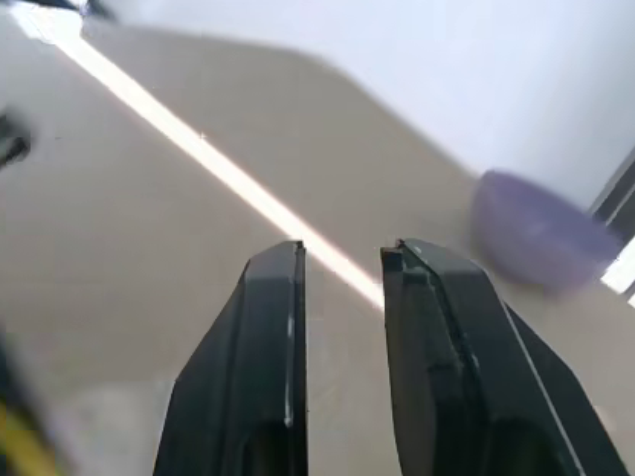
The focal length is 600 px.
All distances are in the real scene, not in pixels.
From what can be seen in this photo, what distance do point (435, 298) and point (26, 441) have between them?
0.450 ft

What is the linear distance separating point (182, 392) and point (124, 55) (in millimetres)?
588

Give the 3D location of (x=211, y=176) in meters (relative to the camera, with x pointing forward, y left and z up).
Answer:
(0.472, 0.084, 0.049)

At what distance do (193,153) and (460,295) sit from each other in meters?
0.44

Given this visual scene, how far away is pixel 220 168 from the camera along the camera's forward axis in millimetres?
489

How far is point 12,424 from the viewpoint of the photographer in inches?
6.34

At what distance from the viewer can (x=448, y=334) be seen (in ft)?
0.23

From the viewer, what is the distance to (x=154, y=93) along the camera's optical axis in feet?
1.80

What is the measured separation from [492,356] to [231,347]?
2.9 cm

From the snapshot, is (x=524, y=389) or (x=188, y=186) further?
(x=188, y=186)

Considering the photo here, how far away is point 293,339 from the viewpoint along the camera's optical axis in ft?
0.23

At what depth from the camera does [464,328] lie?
70mm

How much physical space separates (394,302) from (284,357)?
2.4 cm

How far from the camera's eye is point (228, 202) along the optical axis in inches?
17.83

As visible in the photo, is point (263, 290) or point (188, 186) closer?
point (263, 290)

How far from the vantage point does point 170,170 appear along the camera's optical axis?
456mm

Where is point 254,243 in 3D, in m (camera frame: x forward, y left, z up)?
(0.421, 0.044, -0.004)

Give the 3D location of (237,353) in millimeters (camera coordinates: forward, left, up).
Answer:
(68, 9, -13)

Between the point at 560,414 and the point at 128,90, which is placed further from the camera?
the point at 128,90

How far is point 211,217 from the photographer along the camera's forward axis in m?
0.43

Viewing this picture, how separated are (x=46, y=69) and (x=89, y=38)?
0.327 ft
